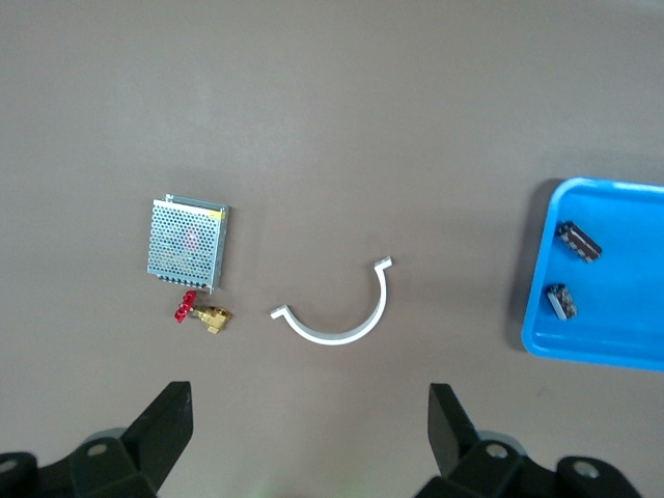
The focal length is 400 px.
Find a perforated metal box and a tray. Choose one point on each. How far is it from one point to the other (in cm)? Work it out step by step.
Perforated metal box: at (188, 232), depth ≈ 57.5 cm
Tray: at (616, 329), depth ≈ 60.7 cm
Difference in the image plane ≈ 65.6 cm
Depth difference = 60.7 − 57.5 = 3.2 cm
Straight-line distance = √(difference in the image plane² + depth difference²) = √(65.6² + 3.2²) = 65.7 cm
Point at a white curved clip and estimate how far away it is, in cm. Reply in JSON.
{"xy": [328, 339], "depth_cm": 61.5}
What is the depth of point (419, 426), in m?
0.657
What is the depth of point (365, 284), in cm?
61.5
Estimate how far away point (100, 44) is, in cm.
56.6
